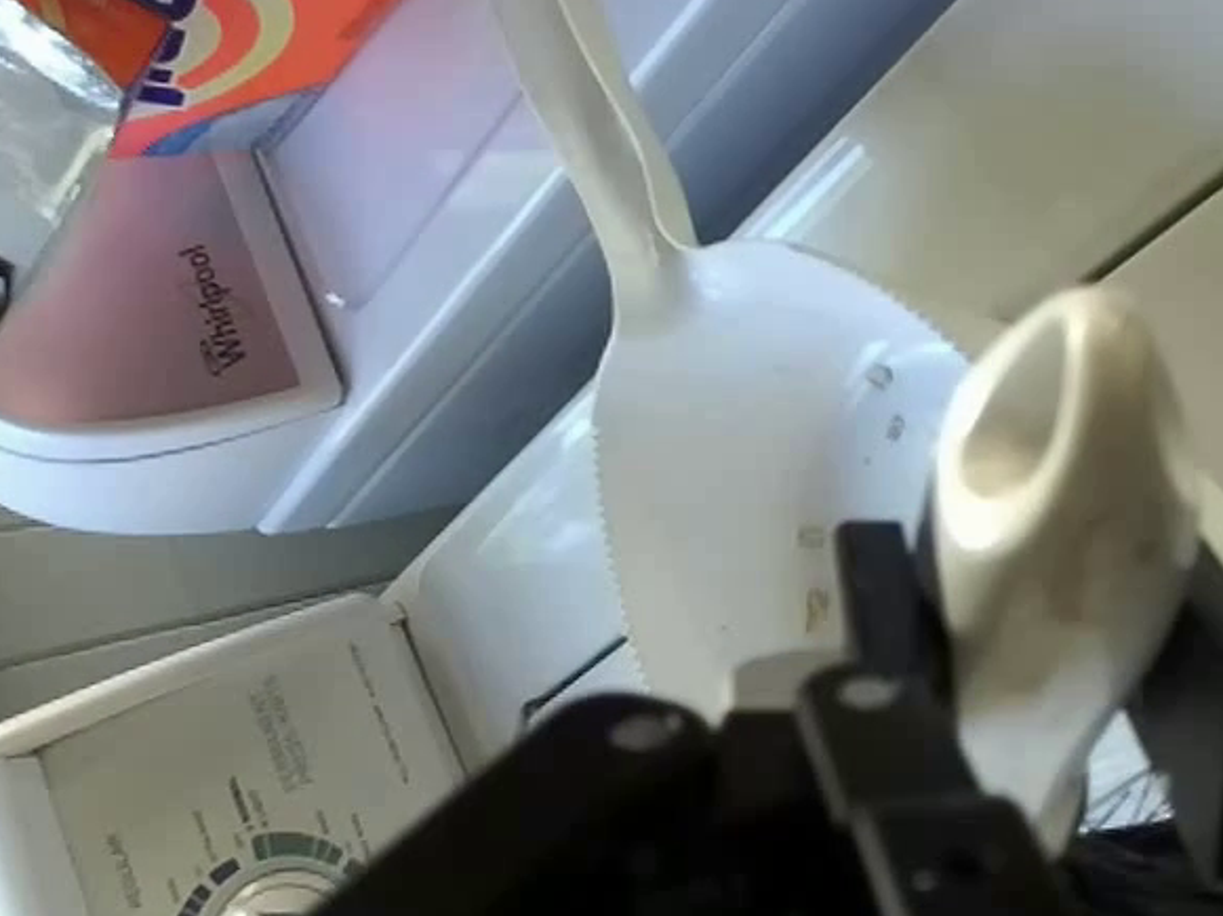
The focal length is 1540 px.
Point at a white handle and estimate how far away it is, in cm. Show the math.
Pixel: (1064, 519)
Endpoints: (939, 570), (1188, 570)
Size in the image = 1188 − 939 = 249 px
True size ≈ 2.4 cm
Distance from the camera = focal length × true size ÷ size in the image = 1540 × 2.4 ÷ 249 = 14.8 cm
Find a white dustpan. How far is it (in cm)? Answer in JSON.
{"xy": [773, 386], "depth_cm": 47.0}
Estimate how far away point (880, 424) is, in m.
0.472
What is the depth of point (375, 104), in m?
0.663
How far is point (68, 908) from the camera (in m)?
0.611
